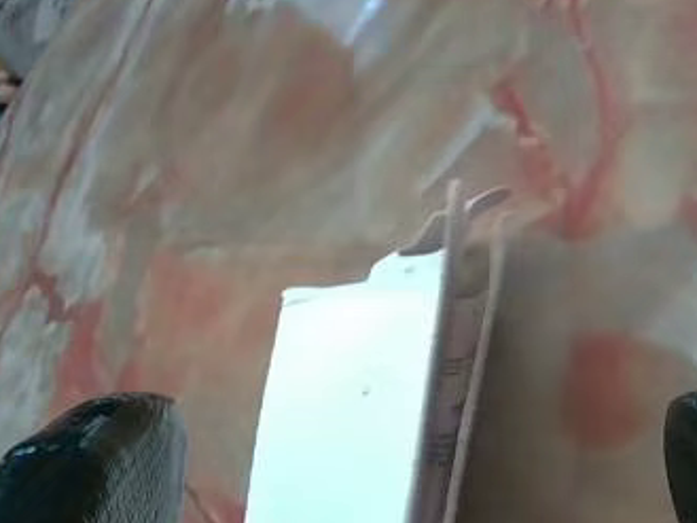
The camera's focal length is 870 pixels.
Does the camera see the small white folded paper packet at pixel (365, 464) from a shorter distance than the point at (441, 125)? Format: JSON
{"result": true}
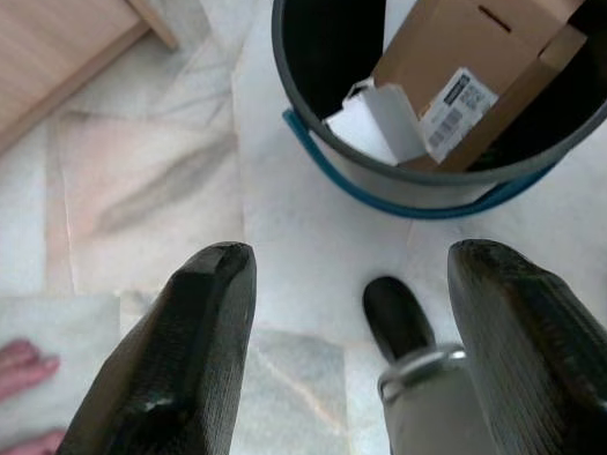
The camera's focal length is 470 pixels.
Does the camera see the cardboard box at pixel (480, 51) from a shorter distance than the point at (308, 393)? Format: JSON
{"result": true}
